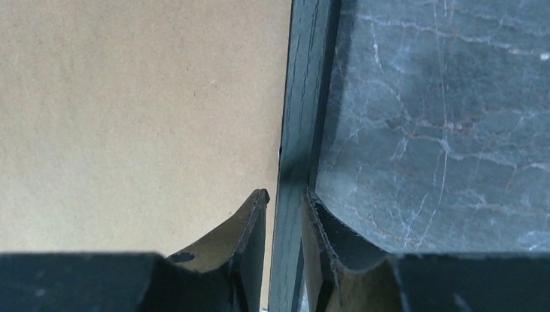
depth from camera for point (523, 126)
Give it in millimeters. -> Its depth is about 120 mm.
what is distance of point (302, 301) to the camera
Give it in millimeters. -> Around 194 mm.
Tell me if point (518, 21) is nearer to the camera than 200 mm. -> yep
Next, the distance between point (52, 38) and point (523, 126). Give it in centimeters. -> I'd say 23.8 cm.
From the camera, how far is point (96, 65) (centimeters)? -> It's about 18.4 cm away.
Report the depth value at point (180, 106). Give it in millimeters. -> Around 174 mm.
